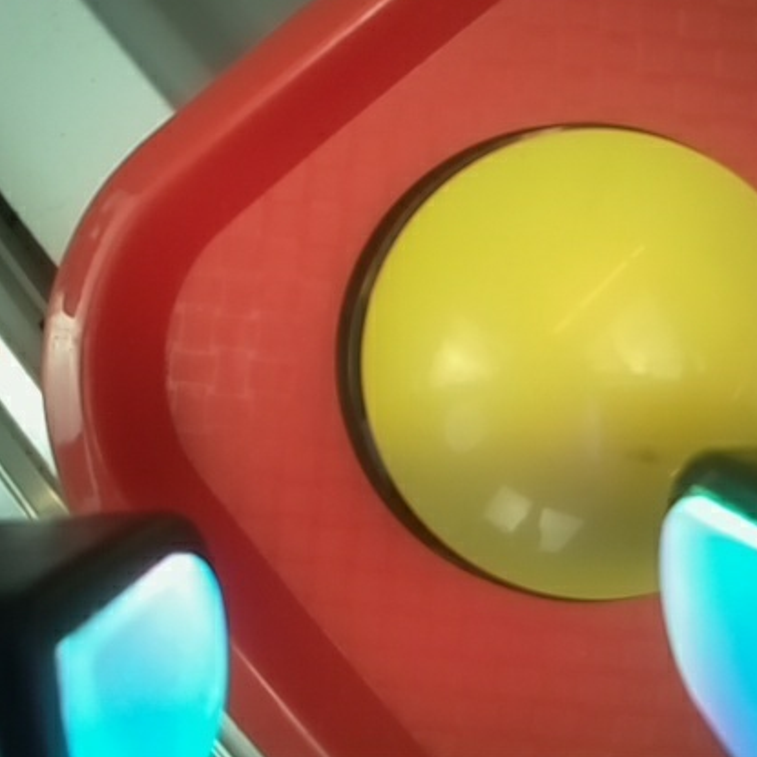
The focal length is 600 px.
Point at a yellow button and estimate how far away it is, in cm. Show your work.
Position in the image: (593, 309)
Edge pixels: (410, 512), (756, 193)
Size in pixels = sqrt((756 - 410)**2 + (512 - 193)**2) = 471 px
True size ~ 6.7 cm
Distance from the camera = focal length * true size / size in pixels = 600 * 6.7 / 471 = 8.5 cm
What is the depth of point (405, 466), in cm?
8.4
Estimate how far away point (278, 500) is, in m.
0.118
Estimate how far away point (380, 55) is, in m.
0.113
